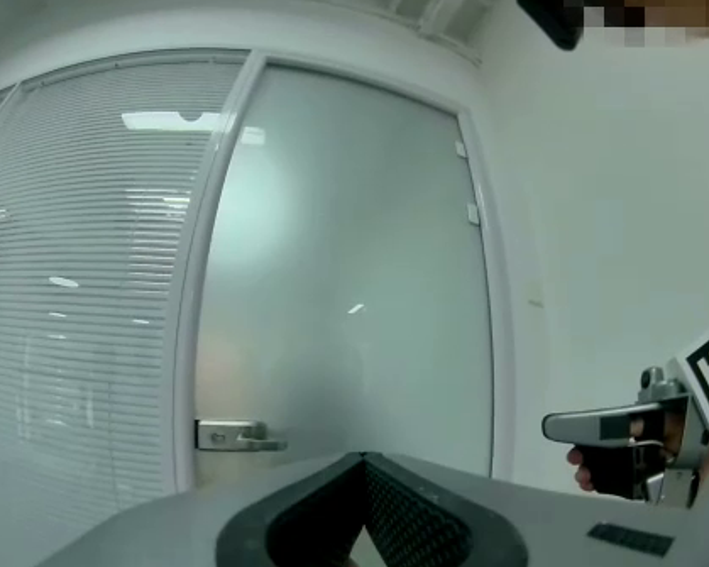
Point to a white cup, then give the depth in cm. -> No white cup in view.
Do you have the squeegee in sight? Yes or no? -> No.
